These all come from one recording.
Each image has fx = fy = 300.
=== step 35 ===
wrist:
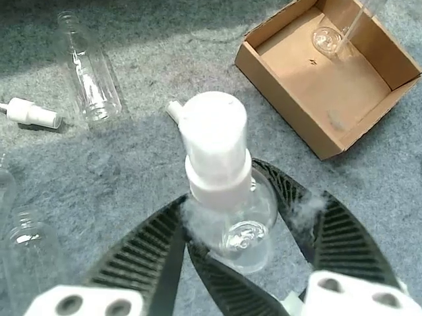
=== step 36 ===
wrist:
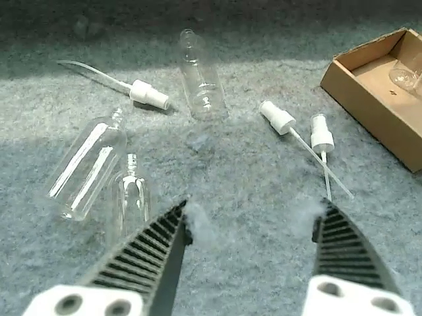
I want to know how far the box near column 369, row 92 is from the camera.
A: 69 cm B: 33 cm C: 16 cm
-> B: 33 cm
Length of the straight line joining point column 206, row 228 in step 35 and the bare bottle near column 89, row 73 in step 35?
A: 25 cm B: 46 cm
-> A: 25 cm
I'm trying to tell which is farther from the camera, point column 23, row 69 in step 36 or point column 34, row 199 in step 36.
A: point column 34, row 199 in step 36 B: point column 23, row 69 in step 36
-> B: point column 23, row 69 in step 36
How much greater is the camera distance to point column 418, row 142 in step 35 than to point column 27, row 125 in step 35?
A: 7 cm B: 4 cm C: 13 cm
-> A: 7 cm
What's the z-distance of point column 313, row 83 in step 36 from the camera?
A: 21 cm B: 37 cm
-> B: 37 cm
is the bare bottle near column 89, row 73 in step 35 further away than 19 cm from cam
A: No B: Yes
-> B: Yes
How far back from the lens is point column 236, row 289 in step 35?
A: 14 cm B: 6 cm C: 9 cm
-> A: 14 cm
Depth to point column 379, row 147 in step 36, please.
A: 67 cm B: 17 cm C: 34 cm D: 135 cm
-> C: 34 cm
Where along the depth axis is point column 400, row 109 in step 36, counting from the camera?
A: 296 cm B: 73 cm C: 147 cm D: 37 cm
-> D: 37 cm
